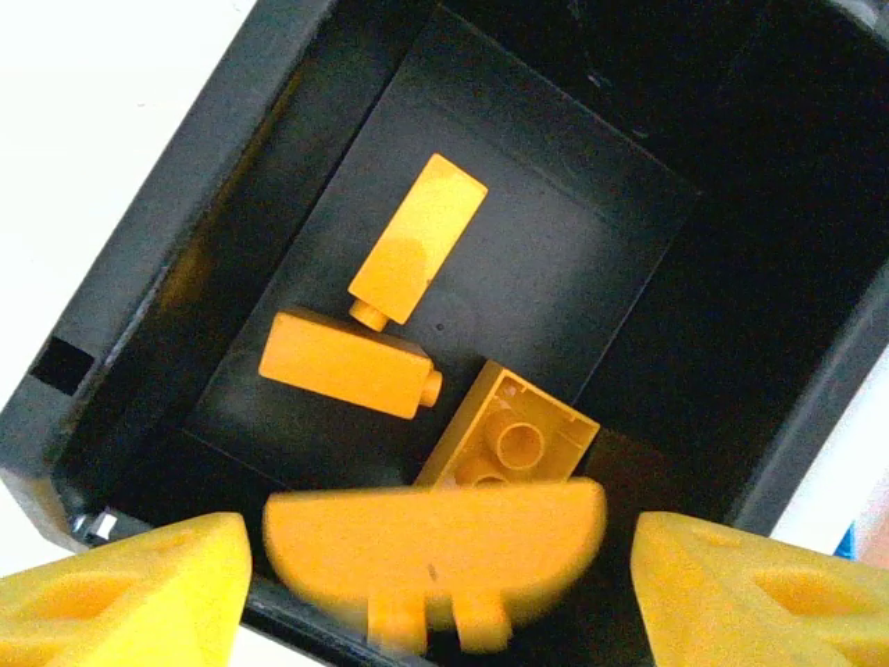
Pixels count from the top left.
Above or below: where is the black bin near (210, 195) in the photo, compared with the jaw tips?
In the photo, the black bin near (210, 195) is above the jaw tips.
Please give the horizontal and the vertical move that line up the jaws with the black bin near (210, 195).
About 0.035m left and 0.056m up.
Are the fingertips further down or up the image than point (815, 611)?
The fingertips are further up in the image.
